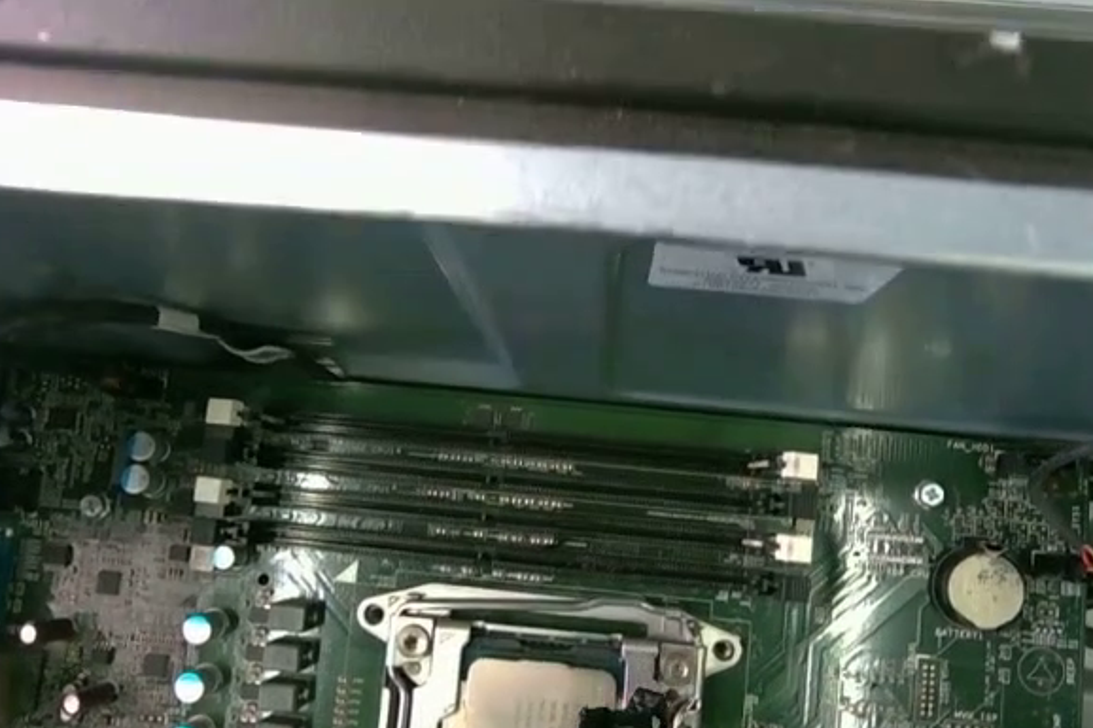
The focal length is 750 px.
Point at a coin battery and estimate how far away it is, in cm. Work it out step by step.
Position in the image: (980, 589)
Opposite edges: (936, 571), (1023, 604)
Size in the image = √((1023 − 936)² + (604 − 571)²) = 93 px
Actual size ≈ 2.3 cm
Depth = focal length × actual size ÷ size in the image = 750 × 2.3 ÷ 93 = 18.5 cm
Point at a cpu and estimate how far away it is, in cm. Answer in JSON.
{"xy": [505, 719], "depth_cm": 19.4}
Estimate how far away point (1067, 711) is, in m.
0.20
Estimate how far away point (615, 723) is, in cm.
14.2
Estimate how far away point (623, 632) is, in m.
0.20
